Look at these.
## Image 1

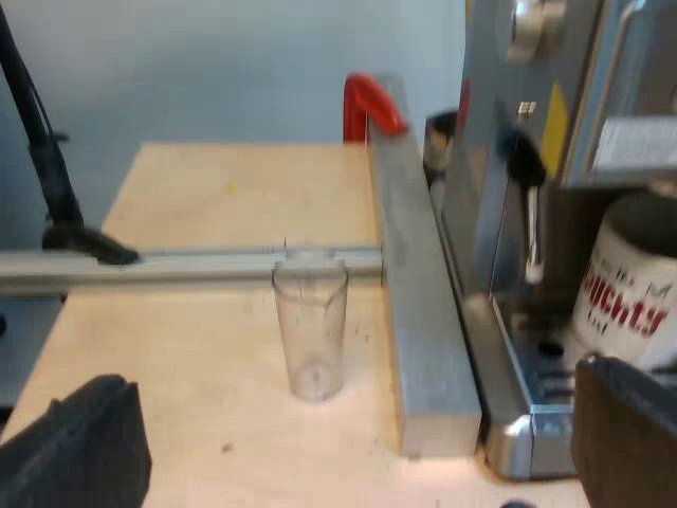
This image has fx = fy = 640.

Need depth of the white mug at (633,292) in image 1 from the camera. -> 40.1 centimeters, roughly.
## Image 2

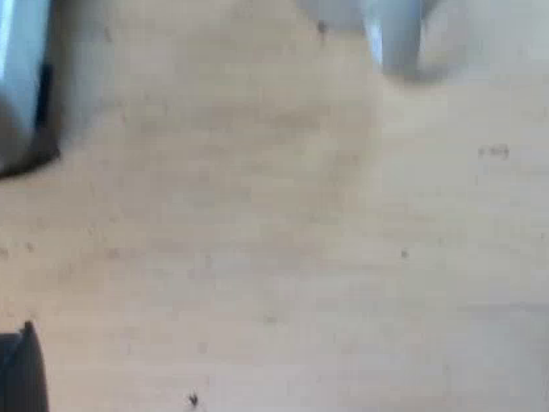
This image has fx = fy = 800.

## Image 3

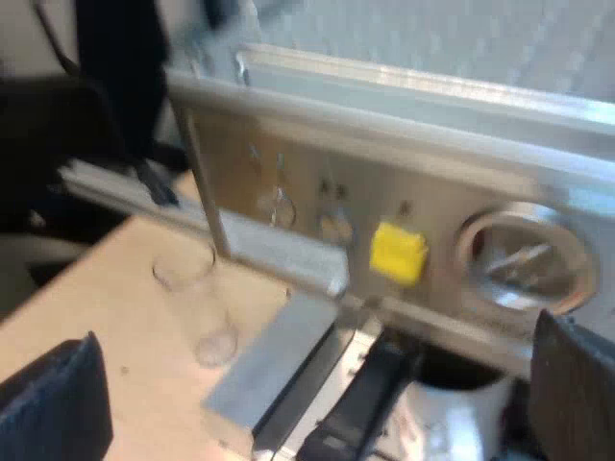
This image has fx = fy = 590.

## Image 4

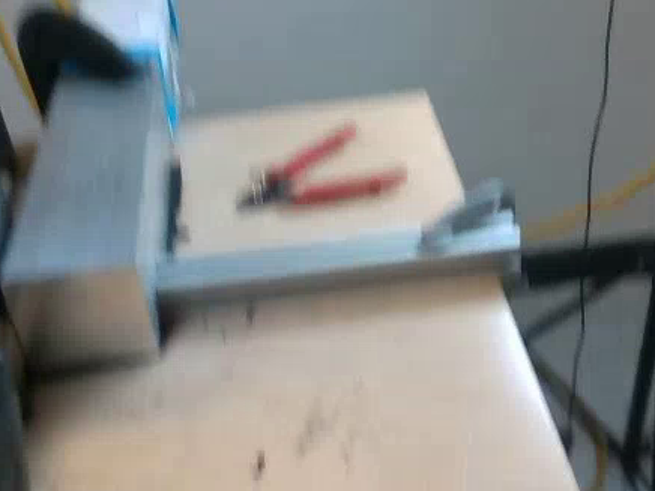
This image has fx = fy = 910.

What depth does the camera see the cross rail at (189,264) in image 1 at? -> That's 57.5 centimeters.
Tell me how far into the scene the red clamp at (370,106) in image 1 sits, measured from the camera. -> Estimated at 73.0 centimeters.
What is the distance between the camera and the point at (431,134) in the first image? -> 64.9 centimeters, roughly.
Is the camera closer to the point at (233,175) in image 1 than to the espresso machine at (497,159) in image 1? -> No
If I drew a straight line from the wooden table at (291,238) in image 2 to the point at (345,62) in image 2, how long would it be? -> Just about 9.5 centimeters.
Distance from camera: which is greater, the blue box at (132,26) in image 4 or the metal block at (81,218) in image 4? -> My answer is the blue box.
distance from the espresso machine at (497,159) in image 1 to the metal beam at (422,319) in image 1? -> I'd say 12.7 centimeters.
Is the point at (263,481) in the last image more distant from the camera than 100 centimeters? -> No
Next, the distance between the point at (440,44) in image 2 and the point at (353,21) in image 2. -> Estimated: 4.3 centimeters.
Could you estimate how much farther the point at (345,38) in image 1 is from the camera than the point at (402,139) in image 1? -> 35.5 centimeters, approximately.
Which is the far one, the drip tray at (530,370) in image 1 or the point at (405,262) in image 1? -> The point at (405,262) in image 1 is more distant.
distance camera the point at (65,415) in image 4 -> The depth is 55.9 centimeters.
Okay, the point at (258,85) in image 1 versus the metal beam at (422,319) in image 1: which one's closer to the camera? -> The metal beam at (422,319) in image 1 is nearer.
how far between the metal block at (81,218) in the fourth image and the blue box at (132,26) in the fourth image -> That's roughly 29.1 centimeters.
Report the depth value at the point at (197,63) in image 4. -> Somewhere near 138.6 centimeters.
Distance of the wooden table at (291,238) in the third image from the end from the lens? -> 34.7 centimeters.
